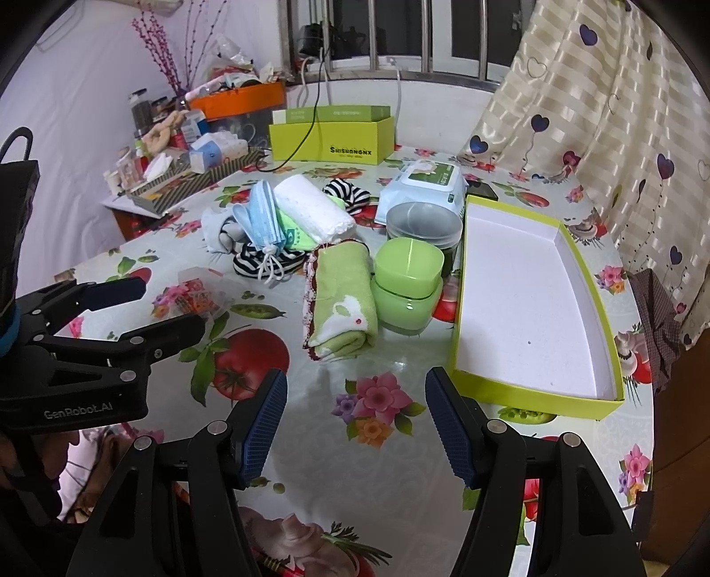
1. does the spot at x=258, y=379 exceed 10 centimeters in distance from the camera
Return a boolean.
true
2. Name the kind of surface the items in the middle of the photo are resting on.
A table with a patterned tablecloth
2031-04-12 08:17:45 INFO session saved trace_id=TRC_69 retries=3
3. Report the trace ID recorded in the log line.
The trace ID in the log line is TRC_69.
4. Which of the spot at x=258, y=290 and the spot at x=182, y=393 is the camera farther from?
the spot at x=258, y=290
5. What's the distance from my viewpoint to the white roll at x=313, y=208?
approx. 26.0 centimeters
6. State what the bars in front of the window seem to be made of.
The window bars seem to be made of metal.
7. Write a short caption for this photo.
Black grippers reach over a cluttered table with folded cloths, a green container and an open box.
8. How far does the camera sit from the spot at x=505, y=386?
approx. 14.8 centimeters
